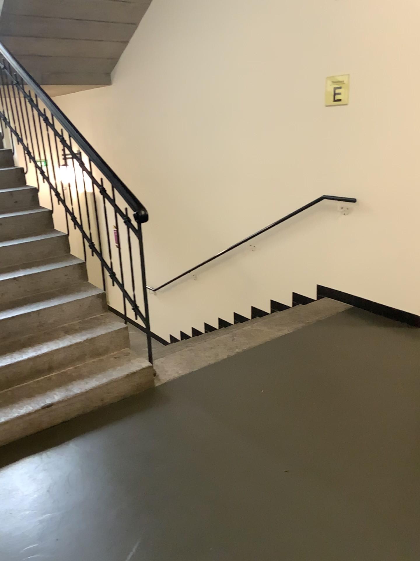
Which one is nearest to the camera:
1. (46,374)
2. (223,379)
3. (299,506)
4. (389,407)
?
(299,506)

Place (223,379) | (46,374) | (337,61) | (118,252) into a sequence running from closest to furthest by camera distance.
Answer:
(46,374) < (223,379) < (118,252) < (337,61)

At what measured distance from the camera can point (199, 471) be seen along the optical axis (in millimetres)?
2100

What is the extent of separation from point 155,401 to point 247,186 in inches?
105

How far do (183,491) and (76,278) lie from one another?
5.87 ft

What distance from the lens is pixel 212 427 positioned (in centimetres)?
241

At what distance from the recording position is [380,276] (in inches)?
142

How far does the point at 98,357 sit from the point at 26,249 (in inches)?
43.4

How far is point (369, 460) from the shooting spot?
2.12 m

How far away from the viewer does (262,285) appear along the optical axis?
472 centimetres

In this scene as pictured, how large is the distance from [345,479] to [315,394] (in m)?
0.67

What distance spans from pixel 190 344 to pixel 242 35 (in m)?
2.89

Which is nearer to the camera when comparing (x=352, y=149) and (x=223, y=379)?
(x=223, y=379)

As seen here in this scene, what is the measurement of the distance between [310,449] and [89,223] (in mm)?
2116

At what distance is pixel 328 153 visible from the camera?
3.78 m

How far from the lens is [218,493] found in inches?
77.6

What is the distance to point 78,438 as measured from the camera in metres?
2.35

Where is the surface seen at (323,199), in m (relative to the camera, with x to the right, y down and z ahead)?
(0.97, -0.64, 3.94)

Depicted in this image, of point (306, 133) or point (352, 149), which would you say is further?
point (306, 133)

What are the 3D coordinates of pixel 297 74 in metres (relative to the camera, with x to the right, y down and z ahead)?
(0.73, -1.65, 3.85)

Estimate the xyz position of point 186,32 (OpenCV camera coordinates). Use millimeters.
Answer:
(-245, -2551, 4914)

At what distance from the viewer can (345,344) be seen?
10.6 feet

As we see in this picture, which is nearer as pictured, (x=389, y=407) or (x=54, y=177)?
(x=389, y=407)
